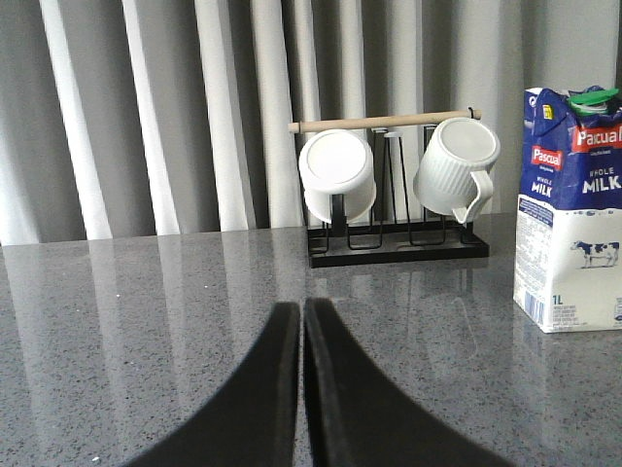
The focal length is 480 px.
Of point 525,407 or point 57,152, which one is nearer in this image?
point 525,407

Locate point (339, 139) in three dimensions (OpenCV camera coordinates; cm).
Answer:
(3.3, -8.5, 56.0)

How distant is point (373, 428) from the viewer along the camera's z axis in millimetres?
65

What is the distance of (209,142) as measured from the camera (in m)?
0.80

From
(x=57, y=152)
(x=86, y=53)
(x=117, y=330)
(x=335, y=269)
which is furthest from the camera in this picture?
(x=57, y=152)

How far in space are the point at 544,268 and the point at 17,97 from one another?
0.78m

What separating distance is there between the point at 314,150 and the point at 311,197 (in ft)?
0.20

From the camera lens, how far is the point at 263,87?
73.8 cm

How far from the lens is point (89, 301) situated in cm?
54.6

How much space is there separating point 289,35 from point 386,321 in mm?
474

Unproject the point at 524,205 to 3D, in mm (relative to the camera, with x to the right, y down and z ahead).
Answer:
(197, -6, 443)

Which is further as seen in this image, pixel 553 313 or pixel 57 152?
pixel 57 152

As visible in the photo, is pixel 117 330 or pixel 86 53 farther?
pixel 86 53

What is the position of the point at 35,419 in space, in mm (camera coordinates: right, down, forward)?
(-201, 151, 348)

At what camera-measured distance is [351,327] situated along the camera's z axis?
0.45 meters

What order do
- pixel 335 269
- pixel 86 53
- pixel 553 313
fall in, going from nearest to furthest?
pixel 553 313 → pixel 335 269 → pixel 86 53

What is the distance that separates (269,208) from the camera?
2.636 feet

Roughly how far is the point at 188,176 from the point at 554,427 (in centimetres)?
62.7

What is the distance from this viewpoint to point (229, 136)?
29.70 inches

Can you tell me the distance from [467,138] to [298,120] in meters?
0.30

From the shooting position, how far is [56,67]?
71.4cm

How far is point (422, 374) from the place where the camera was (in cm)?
36.9

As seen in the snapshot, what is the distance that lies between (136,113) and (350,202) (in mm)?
428
